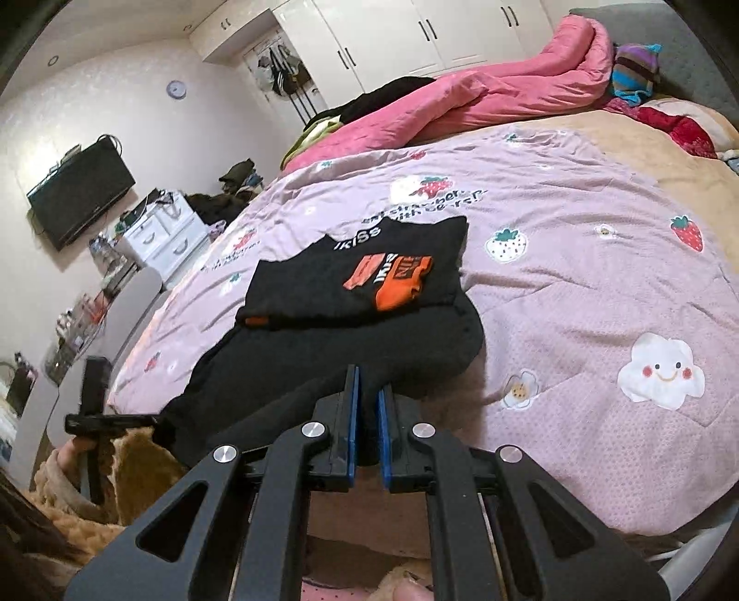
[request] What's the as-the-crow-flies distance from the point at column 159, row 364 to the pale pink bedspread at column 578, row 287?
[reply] Just about 30.5 inches.
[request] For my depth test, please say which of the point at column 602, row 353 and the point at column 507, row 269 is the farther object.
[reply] the point at column 507, row 269
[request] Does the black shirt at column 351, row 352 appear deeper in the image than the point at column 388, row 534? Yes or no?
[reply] Yes.
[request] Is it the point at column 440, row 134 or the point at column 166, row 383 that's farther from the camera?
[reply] The point at column 440, row 134 lies farther out.
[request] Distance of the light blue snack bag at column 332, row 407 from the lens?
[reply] No light blue snack bag in view, so I can't say.
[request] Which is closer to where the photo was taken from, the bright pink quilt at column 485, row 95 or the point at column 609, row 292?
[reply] The point at column 609, row 292, by the look of it.
